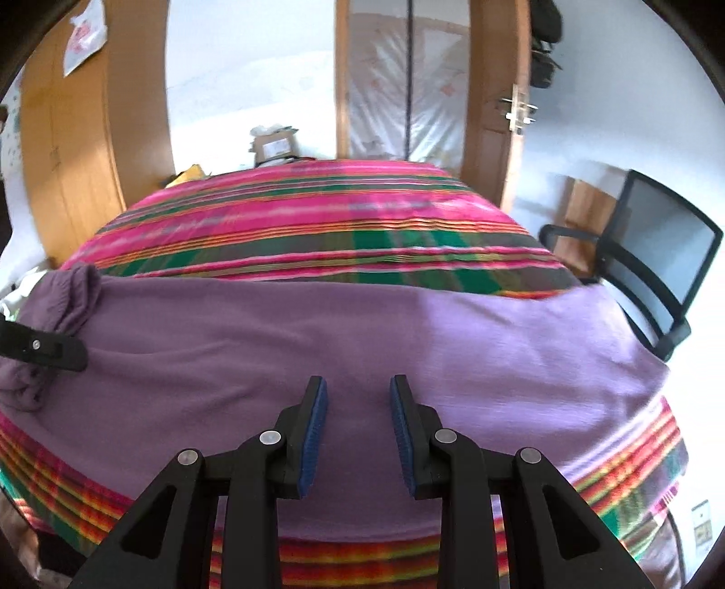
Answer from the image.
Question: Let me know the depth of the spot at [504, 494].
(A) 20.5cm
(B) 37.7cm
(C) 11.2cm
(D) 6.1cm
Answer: (D) 6.1cm

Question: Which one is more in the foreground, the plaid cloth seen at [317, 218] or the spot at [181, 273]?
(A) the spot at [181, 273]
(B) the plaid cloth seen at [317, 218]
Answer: (A) the spot at [181, 273]

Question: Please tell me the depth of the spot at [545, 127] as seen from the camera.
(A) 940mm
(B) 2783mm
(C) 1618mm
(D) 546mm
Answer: (A) 940mm

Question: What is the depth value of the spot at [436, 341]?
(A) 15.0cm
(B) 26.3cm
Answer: (A) 15.0cm

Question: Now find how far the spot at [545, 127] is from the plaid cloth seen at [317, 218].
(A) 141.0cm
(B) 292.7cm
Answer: (A) 141.0cm

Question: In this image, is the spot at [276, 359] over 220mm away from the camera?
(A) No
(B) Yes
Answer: (A) No

